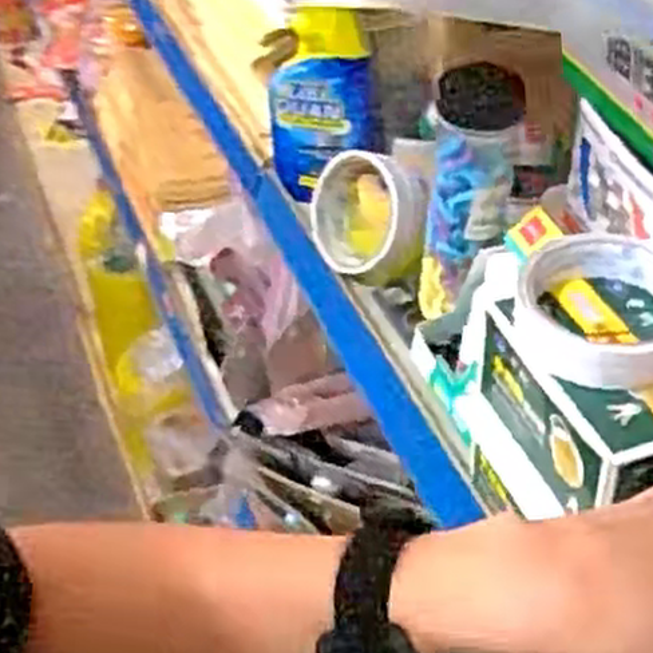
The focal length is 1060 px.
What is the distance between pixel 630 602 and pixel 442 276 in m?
0.344

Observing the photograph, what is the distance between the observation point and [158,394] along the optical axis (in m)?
1.584

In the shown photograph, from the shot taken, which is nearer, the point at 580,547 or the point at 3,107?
the point at 580,547

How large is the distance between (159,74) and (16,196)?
1046 mm

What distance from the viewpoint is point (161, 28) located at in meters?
1.003

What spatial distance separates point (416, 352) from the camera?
0.678 m

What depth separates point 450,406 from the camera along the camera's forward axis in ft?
2.185

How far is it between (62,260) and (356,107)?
1.642 meters

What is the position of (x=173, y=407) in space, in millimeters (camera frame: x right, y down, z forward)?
(-219, 115, 1551)

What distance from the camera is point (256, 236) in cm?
115.8

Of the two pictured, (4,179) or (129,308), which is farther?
(4,179)

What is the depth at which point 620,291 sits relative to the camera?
0.543 m

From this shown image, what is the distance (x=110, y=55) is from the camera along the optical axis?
5.129 feet

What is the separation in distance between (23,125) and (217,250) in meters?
1.554

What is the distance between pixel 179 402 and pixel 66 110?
1.106 m

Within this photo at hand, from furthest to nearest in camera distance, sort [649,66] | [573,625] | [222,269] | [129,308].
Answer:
1. [129,308]
2. [222,269]
3. [649,66]
4. [573,625]

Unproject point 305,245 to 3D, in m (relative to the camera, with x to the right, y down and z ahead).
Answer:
(-0.017, -0.066, 0.859)

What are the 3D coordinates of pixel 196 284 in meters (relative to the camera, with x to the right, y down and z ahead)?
(-0.135, -0.044, 1.115)

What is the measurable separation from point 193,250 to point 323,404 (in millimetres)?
296

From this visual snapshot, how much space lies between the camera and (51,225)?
2.336m

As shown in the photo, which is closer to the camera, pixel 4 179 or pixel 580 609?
pixel 580 609

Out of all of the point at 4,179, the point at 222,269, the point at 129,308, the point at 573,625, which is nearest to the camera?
the point at 573,625

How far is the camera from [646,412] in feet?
1.561
